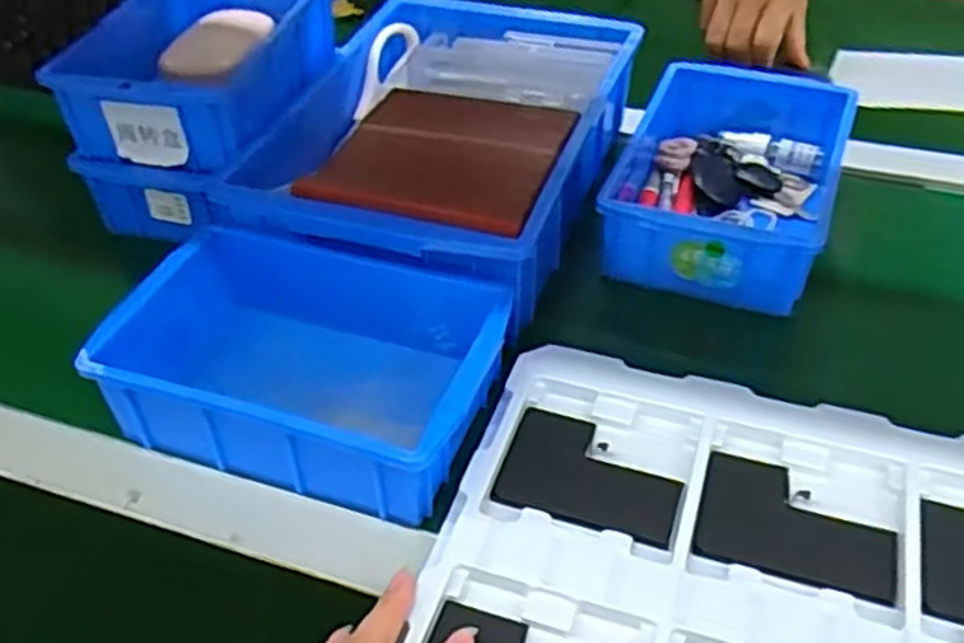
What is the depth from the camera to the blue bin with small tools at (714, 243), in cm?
60.3
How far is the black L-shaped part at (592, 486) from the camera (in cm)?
45.3
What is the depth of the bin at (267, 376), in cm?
49.5
